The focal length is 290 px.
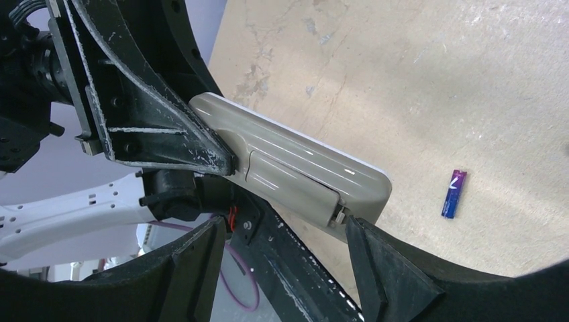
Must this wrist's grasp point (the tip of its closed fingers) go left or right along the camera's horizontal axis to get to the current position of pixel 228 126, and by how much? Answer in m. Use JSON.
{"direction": "left", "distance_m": 0.034}

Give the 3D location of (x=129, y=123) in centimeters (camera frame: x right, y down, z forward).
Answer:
(-10.0, -2.6, 18.1)

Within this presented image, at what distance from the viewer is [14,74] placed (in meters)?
0.22

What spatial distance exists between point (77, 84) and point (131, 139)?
4.2cm

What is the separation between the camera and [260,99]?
1.597 feet

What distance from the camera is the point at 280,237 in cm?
42.7

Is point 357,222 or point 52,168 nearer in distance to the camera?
point 357,222

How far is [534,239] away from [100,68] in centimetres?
31.6

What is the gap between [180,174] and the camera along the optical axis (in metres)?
0.43

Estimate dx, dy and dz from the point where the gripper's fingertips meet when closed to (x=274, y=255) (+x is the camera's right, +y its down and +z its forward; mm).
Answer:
(-22, 109, 285)

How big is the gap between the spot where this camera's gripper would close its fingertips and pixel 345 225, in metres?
0.03

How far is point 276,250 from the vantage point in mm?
431

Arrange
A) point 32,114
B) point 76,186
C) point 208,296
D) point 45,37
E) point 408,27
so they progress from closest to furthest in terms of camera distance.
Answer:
point 208,296, point 45,37, point 32,114, point 408,27, point 76,186

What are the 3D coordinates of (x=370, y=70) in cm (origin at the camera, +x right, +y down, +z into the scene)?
(9.2, -10.9, 33.3)

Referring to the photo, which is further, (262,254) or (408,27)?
(262,254)

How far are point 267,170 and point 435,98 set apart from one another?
19.9cm

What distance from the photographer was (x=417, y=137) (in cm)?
28.8

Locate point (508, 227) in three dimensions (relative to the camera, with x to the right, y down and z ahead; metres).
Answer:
(0.173, 0.049, 0.228)

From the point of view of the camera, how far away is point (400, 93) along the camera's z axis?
11.95 inches

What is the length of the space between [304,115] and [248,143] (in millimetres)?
252

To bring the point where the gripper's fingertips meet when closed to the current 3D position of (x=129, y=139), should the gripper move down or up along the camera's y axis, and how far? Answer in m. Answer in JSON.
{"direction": "up", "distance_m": 0.043}

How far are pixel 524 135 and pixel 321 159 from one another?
18.2cm

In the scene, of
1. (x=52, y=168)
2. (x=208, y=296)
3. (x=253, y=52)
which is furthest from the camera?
(x=52, y=168)

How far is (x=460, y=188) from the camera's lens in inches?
9.82

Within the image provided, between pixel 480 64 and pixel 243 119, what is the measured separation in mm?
217

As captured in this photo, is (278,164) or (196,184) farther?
(196,184)

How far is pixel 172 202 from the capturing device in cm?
41.5
